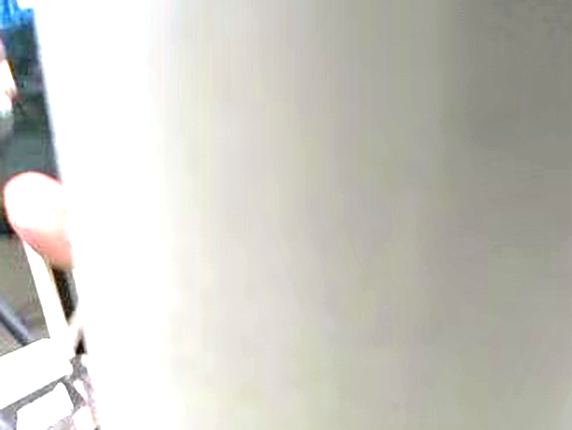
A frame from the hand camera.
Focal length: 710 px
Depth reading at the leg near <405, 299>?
1.8 inches.
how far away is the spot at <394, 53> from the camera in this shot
1.6 inches.
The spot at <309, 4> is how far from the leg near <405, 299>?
0.7 inches.
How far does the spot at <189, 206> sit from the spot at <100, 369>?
0.8 inches.
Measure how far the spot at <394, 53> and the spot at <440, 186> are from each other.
0.3 inches.
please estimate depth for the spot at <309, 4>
1.6 inches.
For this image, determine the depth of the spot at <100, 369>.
2.3 inches.
